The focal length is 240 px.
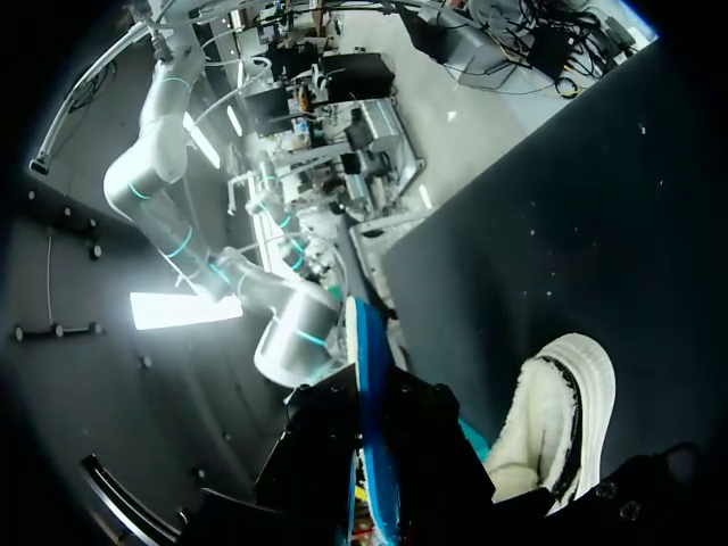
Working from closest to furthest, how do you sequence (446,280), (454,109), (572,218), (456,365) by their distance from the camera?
(572,218) → (446,280) → (456,365) → (454,109)

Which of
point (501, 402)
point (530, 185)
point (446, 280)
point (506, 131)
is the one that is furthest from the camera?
point (506, 131)

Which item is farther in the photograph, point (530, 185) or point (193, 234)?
point (193, 234)

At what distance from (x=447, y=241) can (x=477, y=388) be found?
0.228 meters

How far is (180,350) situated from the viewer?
2.162m

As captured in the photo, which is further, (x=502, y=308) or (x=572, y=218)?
(x=502, y=308)

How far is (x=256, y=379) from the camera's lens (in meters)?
3.735

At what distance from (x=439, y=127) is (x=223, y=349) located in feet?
12.686

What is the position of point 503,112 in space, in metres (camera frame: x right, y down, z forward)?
(0.602, -0.762, 0.770)

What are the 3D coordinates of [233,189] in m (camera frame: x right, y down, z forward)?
(-1.213, -0.801, 1.776)

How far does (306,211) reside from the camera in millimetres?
4070

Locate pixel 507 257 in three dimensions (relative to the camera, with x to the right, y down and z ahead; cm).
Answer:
(12.9, -2.1, 20.0)

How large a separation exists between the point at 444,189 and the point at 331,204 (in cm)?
257.4

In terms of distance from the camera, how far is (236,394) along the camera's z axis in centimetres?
300.4

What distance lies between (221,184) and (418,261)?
16.850 ft

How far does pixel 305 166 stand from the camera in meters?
1.966

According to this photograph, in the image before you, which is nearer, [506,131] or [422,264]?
[422,264]

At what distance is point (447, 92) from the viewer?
3.447 ft

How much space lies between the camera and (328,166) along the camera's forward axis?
11.958ft

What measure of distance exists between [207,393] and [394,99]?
155.32 inches

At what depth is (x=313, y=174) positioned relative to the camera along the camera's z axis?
360.5 centimetres

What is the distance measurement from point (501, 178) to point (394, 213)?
251.9 centimetres

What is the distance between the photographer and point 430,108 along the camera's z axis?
1.277m
